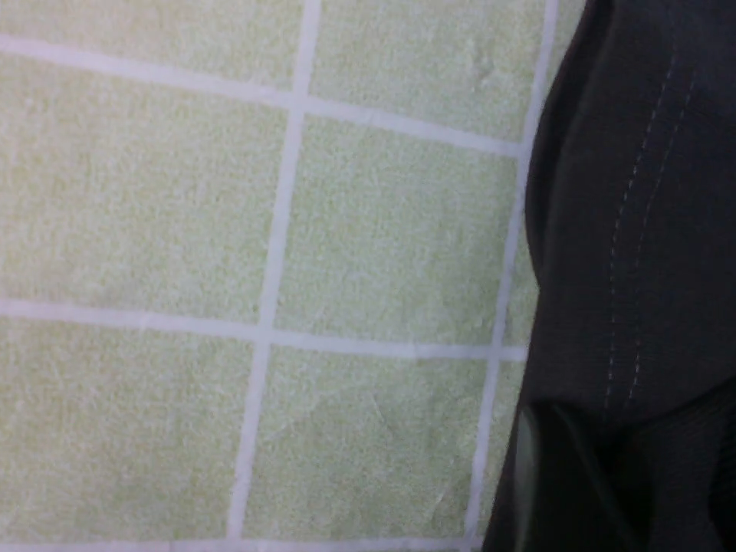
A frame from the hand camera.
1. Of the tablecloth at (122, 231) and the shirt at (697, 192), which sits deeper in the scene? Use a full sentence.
Comparing the tablecloth at (122, 231) with the shirt at (697, 192), the object at greater depth is the shirt.
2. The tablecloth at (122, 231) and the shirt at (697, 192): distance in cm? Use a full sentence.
The Euclidean distance from the tablecloth at (122, 231) to the shirt at (697, 192) measures 10.8 cm.
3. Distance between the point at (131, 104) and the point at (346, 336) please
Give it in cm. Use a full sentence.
The segment joining the point at (131, 104) and the point at (346, 336) has a length of 5.4 cm.
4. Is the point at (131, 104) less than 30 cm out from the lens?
yes
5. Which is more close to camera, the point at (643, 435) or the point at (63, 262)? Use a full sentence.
Of the point at (643, 435) and the point at (63, 262), the one in front from the camera's view is the point at (63, 262).
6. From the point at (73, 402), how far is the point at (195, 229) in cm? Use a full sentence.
The estimated distance from the point at (195, 229) to the point at (73, 402) is 3.5 cm.
